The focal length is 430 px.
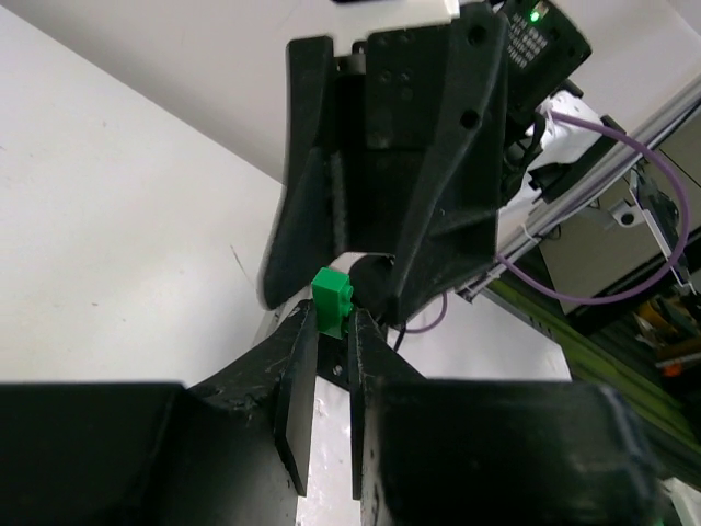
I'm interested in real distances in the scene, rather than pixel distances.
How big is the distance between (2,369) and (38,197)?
0.217 m

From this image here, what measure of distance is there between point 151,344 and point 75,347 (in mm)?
70

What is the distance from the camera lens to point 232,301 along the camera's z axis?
1.814 feet

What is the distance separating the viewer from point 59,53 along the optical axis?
0.670 metres

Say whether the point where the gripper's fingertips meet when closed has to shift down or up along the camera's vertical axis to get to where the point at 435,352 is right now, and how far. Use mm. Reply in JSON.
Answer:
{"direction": "down", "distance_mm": 127}

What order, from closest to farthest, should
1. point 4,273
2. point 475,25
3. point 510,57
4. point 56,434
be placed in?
point 56,434
point 475,25
point 510,57
point 4,273

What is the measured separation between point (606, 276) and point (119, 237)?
381.8cm

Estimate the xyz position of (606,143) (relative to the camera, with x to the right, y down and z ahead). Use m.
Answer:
(0.279, -0.135, 0.465)

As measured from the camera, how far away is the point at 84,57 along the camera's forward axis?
2.425ft

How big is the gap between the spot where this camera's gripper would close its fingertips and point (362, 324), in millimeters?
30

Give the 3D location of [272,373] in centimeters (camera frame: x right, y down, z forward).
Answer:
(-1.6, 2.1, 8.6)

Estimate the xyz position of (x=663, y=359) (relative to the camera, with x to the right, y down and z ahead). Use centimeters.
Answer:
(301.9, 89.8, 410.6)

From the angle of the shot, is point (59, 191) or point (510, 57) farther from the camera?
point (59, 191)

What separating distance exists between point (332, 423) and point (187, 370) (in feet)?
0.586

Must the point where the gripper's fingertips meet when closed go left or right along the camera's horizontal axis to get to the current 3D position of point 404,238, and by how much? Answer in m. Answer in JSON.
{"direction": "right", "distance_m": 0.024}

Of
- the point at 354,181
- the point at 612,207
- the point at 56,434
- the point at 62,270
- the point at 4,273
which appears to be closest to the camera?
the point at 56,434

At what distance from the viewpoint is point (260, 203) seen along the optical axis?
71.6 centimetres

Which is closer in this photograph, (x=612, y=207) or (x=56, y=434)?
(x=56, y=434)

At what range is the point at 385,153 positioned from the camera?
20.0cm

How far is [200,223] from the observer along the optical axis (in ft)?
1.999

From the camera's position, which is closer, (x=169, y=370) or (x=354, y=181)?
(x=354, y=181)

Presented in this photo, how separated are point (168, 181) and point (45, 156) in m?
0.149

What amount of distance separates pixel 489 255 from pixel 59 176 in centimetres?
54.6

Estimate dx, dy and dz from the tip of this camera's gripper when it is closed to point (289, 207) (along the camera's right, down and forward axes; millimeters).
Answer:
(-17, -39, 11)

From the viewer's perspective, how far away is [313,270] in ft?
0.580

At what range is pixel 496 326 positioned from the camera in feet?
2.953

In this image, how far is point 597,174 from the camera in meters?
0.649
